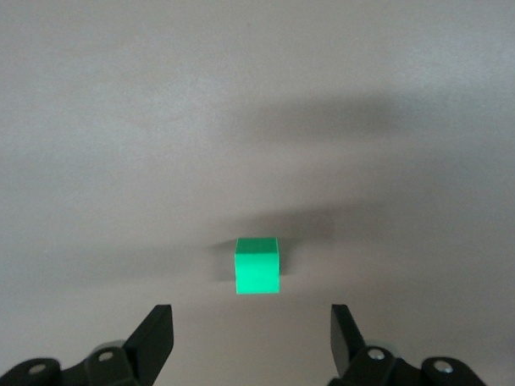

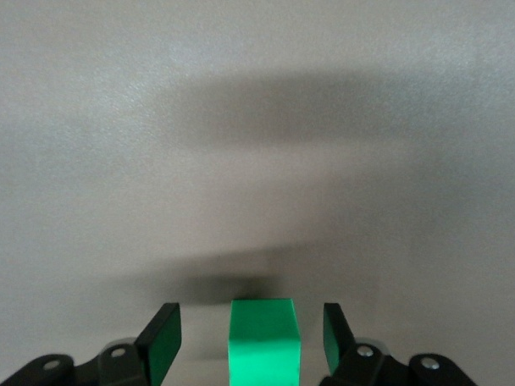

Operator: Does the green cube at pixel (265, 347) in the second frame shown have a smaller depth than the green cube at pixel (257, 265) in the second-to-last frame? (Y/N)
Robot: Y
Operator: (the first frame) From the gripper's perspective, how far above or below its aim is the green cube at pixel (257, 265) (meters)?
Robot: up 0.009 m
